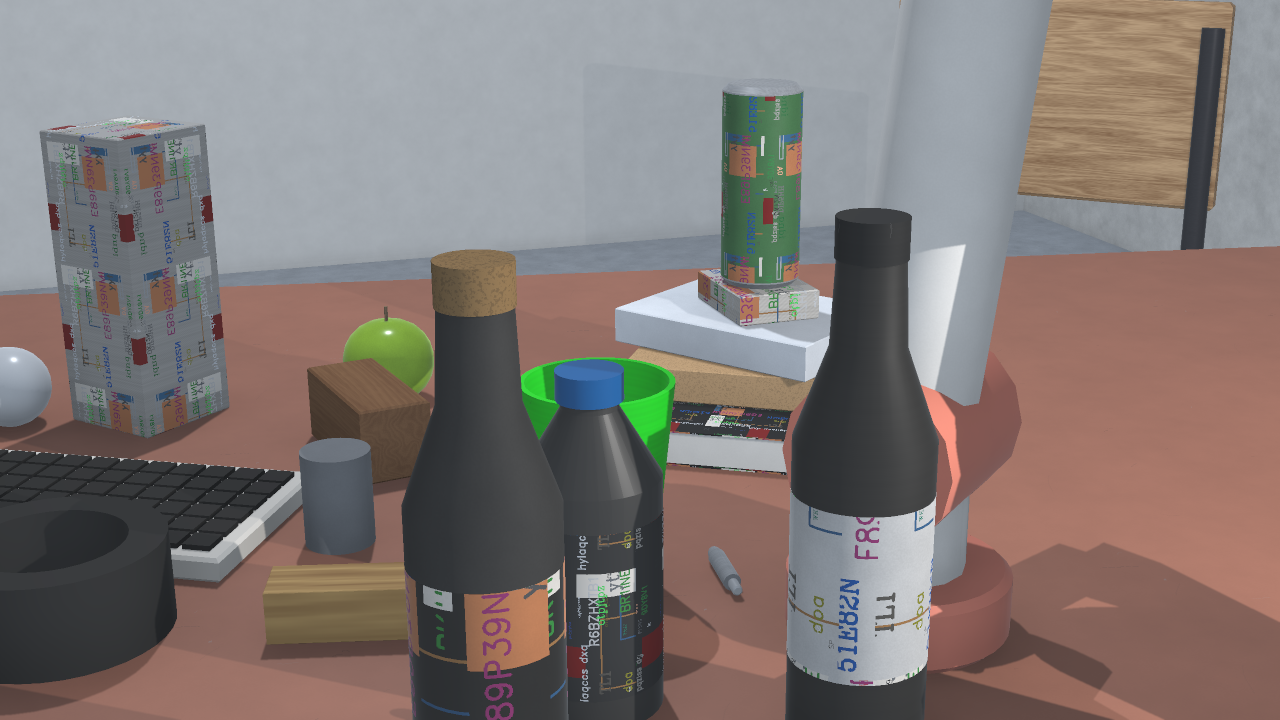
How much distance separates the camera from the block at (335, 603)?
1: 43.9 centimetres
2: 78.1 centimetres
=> 2
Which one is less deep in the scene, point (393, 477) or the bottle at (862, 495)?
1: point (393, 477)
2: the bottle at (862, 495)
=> 2
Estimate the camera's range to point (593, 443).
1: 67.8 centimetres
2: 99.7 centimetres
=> 1
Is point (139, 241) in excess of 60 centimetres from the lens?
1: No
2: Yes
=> 2
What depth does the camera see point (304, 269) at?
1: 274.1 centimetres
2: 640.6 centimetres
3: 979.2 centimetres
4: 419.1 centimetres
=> 4
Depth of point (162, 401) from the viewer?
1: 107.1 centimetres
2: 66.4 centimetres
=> 1
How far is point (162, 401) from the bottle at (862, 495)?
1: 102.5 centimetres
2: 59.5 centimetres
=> 2
